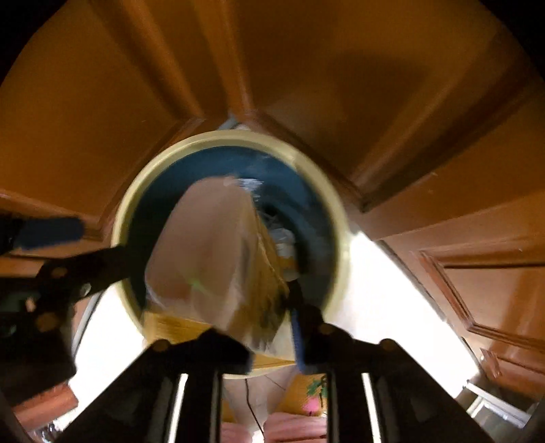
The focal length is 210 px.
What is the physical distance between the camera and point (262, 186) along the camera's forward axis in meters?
0.261

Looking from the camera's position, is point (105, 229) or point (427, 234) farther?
point (105, 229)

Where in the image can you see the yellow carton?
[218, 258]

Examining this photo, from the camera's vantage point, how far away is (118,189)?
0.875ft

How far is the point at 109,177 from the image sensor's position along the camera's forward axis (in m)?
0.234

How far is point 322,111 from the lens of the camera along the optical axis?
0.195m

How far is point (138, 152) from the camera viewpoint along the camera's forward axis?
0.839ft

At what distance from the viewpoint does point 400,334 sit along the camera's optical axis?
374 millimetres

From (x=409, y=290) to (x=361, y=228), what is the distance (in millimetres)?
199

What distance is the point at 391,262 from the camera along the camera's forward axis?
388mm

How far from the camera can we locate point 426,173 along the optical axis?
0.144m

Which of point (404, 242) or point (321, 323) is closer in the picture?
point (321, 323)

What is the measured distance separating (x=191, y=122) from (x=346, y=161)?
26.4cm

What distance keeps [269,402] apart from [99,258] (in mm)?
488

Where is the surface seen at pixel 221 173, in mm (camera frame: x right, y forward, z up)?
(-63, 239, 73)

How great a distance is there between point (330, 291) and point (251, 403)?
39.9cm

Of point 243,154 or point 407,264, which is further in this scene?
point 407,264

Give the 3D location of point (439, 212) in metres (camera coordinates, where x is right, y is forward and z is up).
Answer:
(0.170, 0.161, 0.022)
